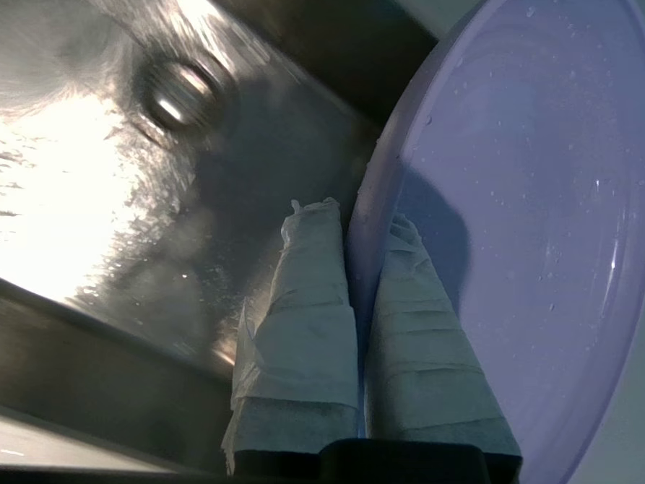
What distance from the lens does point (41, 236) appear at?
0.476 metres

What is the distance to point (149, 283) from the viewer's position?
1.718ft

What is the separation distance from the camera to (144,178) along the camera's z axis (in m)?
0.514

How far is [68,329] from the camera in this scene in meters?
0.473

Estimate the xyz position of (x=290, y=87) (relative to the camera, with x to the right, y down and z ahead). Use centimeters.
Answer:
(-4.0, -18.8, 56.8)

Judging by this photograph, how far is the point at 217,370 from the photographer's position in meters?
0.565

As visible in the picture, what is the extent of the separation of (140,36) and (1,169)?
0.653 feet

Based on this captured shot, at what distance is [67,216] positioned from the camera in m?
0.485

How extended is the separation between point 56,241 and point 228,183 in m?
0.196

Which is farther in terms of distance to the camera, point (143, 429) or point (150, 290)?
point (150, 290)

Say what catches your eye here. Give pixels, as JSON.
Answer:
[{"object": "lilac plate", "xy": [529, 221]}]

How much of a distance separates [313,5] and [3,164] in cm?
34.9

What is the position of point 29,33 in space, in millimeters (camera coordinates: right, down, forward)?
(-293, -209, 454)

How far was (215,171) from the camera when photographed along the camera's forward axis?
545 mm

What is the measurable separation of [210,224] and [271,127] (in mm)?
138

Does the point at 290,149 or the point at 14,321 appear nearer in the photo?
the point at 14,321

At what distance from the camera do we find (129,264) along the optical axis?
1.687ft
